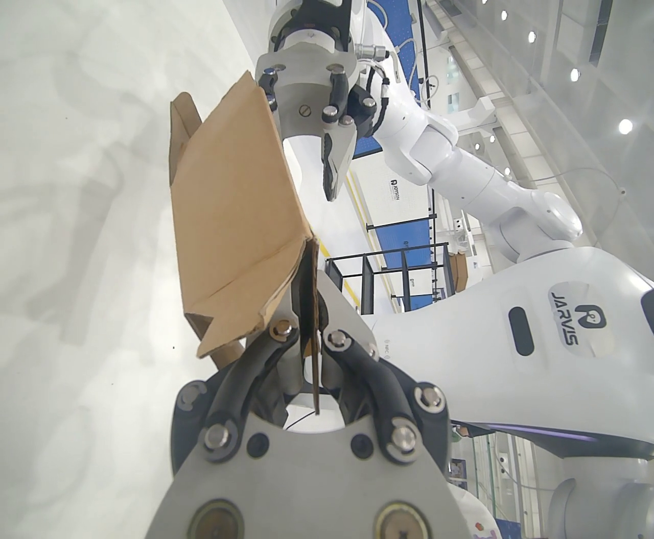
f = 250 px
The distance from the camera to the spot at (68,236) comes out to 0.20 m.
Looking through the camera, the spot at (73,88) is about 0.20 m away.
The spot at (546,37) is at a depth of 3.20 m.
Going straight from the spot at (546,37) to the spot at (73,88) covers 5.95 m.
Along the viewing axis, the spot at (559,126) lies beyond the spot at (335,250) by 0.79 m.
